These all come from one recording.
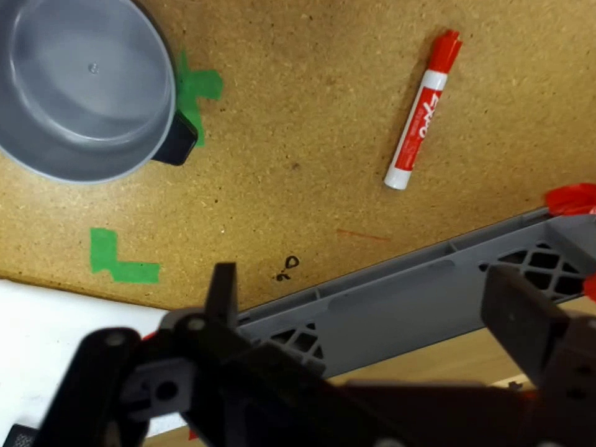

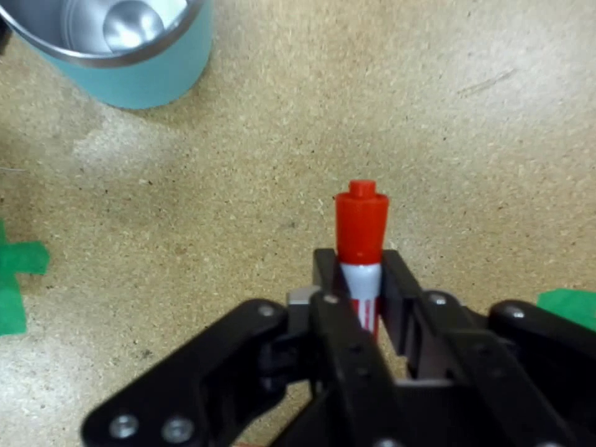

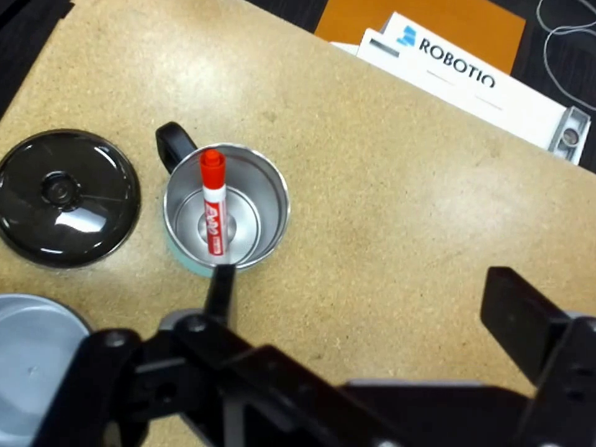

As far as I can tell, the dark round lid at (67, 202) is 0.36 meters from the camera.
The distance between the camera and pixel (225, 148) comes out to 0.32 meters.
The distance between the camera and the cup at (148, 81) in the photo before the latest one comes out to 0.21 meters.
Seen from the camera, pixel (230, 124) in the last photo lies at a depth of 0.43 meters.
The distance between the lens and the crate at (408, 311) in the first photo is 0.39 meters.
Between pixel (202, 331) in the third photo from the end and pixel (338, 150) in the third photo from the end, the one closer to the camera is pixel (202, 331) in the third photo from the end.
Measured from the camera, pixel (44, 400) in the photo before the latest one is 0.28 meters away.
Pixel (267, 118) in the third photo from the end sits 0.35 meters from the camera.
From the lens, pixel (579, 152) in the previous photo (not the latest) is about 0.33 meters away.
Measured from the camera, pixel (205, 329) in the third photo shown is 0.11 meters away.
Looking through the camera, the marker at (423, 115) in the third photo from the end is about 0.34 meters away.
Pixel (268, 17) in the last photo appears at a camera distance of 0.45 meters.
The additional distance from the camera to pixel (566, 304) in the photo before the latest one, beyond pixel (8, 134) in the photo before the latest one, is 0.08 meters.
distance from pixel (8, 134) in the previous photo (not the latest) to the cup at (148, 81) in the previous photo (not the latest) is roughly 0.11 meters
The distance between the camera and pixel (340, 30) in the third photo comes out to 1.31 meters.
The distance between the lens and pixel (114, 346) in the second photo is 0.28 meters.
